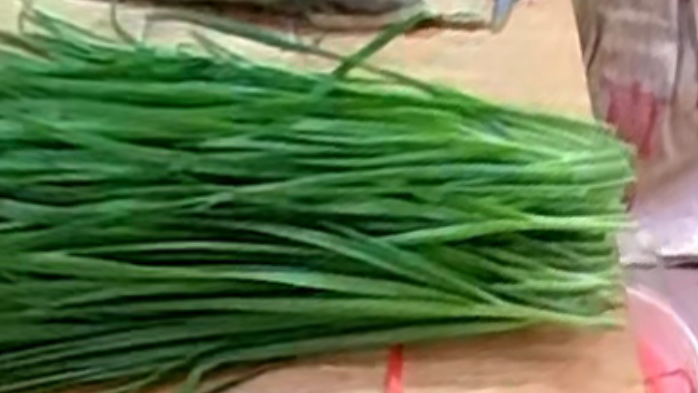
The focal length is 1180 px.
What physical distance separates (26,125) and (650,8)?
1.031 meters

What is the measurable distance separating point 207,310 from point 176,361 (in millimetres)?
29

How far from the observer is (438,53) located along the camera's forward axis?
86.1 centimetres

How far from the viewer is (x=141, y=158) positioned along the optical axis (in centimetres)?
63.6

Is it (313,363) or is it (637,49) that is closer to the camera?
(313,363)

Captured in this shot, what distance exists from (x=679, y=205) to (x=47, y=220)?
1113mm

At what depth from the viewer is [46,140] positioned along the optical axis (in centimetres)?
66.6

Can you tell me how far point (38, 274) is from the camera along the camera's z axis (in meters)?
0.588

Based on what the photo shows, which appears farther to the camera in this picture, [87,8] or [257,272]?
[87,8]

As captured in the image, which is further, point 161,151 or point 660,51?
point 660,51

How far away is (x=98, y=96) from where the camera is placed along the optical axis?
0.722 metres

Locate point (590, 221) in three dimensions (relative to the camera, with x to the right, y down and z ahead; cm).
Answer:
(12.2, 1.3, 59.5)

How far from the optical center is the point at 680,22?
1.516 m

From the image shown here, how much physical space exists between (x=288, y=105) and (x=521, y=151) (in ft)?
0.459

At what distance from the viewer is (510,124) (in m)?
0.669

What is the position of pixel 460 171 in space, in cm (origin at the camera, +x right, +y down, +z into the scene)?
(5.8, -1.3, 61.5)

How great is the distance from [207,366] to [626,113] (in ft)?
3.455

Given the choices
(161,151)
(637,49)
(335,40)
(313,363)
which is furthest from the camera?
(637,49)

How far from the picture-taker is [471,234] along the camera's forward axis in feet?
1.938

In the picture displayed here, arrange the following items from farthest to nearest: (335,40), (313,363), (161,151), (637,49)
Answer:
(637,49), (335,40), (161,151), (313,363)

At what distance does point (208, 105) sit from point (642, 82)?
0.938 m

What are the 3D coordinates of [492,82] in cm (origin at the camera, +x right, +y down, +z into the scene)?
(10.2, -8.1, 83.7)

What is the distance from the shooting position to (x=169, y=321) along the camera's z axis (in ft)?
1.913
